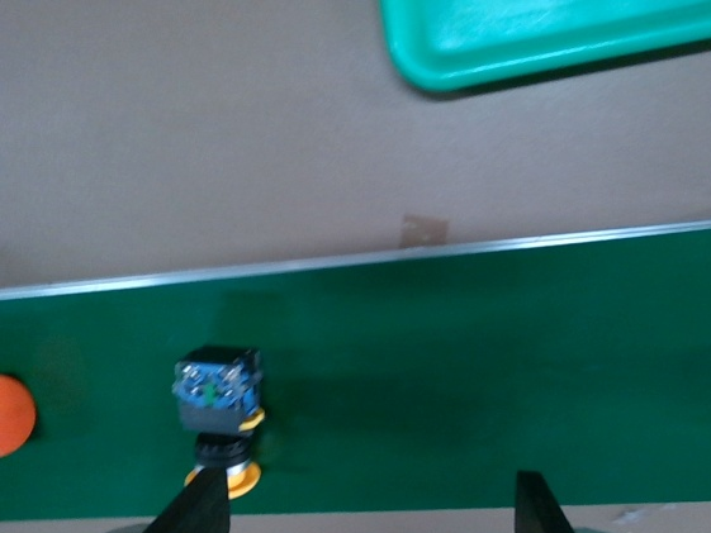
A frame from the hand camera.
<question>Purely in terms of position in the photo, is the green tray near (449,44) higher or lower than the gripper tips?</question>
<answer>higher</answer>
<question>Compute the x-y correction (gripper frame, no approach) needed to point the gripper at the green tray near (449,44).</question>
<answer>right: 4 centimetres / up: 19 centimetres</answer>
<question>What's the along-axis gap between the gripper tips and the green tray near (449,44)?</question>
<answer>14 centimetres</answer>
